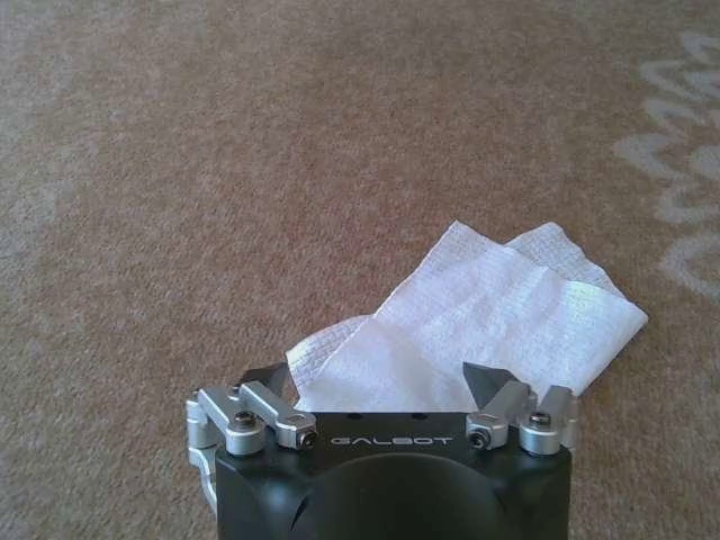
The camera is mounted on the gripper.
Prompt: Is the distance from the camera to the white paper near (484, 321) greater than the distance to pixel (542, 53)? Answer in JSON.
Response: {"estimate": false}

